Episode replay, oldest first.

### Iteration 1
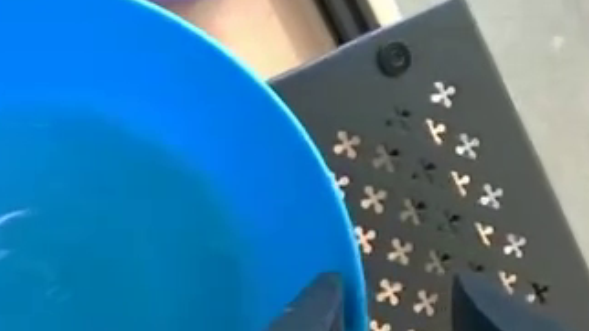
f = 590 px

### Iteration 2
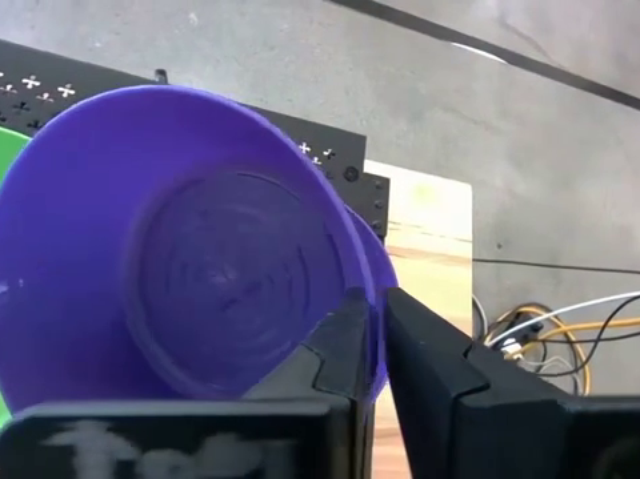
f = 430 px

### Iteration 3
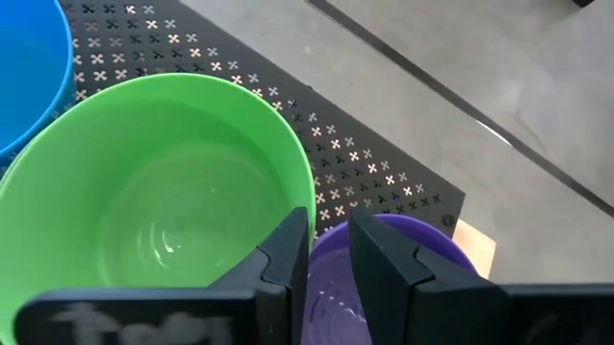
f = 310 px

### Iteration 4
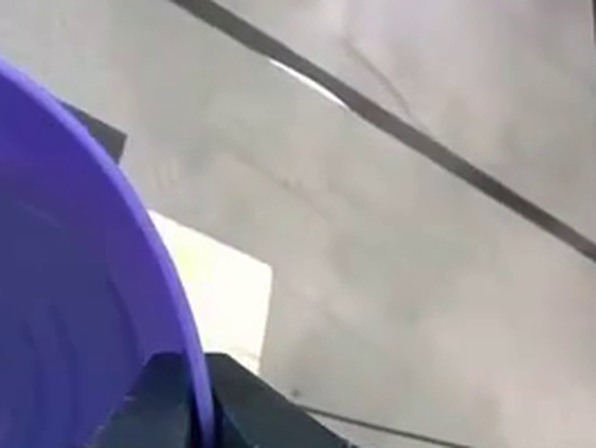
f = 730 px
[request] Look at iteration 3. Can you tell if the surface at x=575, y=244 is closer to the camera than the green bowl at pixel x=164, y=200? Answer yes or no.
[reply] No.
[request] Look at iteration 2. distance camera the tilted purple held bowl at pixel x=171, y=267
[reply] Around 0.152 m.
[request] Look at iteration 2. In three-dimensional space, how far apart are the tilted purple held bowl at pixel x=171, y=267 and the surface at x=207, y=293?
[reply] Around 0.016 m.
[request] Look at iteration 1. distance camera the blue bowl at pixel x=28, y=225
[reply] Around 0.136 m.
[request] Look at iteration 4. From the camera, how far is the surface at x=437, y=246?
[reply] Around 2.168 m.
